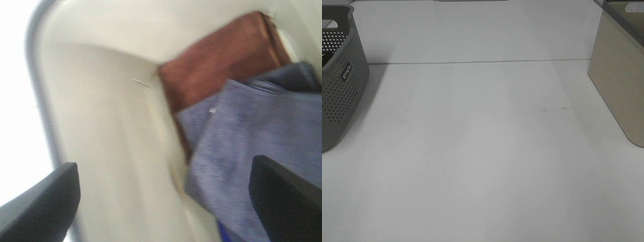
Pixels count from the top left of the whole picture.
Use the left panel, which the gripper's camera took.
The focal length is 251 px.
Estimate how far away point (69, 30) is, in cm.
24.5
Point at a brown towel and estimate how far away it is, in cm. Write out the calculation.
Location: (220, 60)
Opposite edges: (164, 84), (277, 34)
Size in pixels = sqrt((277 - 164)^2 + (84 - 34)^2) = 124 px
Real size ≈ 16.1 cm
Distance from the camera = focal length * real size / size in pixels = 251 * 16.1 / 124 = 32.6 cm
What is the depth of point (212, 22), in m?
0.32
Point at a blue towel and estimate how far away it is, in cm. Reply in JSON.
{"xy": [251, 131], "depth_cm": 28.3}
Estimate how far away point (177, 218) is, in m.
0.34
